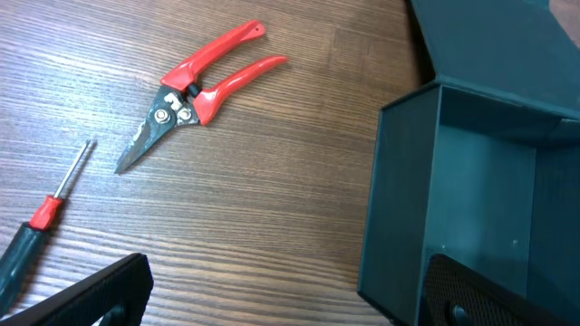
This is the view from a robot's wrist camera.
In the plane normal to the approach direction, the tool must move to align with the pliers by 8.6 cm left and 0.9 cm up.
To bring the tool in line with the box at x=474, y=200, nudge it right.
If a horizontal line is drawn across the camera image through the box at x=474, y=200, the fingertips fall below it.
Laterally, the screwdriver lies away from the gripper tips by 19.1 cm left.
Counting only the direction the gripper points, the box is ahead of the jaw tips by 18.7 cm.
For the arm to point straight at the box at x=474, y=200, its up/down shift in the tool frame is 9.7 cm down.
